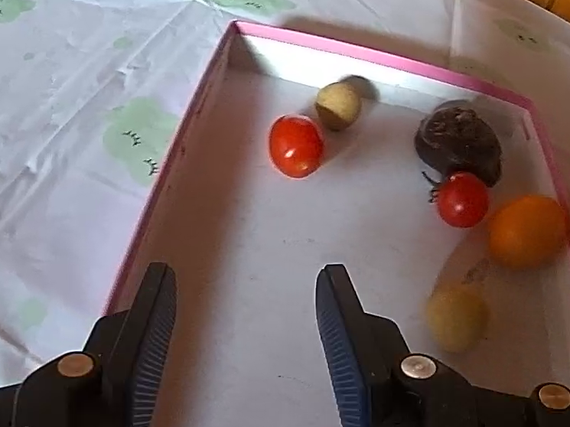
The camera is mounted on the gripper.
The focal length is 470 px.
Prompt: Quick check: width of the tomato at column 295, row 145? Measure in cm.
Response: 2.4 cm

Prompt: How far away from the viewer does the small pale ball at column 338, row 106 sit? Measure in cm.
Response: 23.1 cm

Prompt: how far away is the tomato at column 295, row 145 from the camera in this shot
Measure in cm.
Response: 20.4 cm

